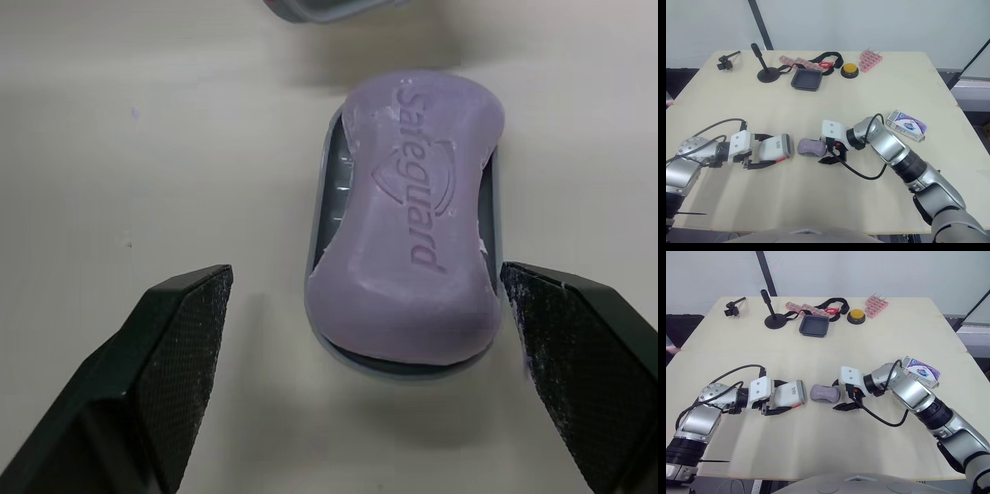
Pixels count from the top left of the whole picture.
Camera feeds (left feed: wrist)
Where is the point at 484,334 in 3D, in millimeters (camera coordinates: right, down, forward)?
(36, 20, 95)

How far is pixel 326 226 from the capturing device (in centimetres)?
12.6

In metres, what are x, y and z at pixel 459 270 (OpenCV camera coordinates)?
(0.030, 0.005, 0.094)

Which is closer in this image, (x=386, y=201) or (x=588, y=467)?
(x=588, y=467)

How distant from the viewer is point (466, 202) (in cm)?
10.4

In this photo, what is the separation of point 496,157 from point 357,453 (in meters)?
0.101

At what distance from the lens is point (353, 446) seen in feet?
0.337

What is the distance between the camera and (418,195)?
0.336ft

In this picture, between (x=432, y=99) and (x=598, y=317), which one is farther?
(x=432, y=99)

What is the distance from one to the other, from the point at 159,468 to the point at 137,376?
0.018m

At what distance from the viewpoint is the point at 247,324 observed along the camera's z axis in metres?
0.118

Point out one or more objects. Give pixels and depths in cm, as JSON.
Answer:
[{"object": "thin grey tray", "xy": [326, 197], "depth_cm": 13.0}]

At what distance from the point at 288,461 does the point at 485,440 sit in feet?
0.160

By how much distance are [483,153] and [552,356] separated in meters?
0.062

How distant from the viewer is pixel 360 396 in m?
0.108

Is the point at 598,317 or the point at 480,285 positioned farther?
the point at 480,285

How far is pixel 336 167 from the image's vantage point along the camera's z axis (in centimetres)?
13.2

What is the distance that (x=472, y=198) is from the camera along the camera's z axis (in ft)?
0.352
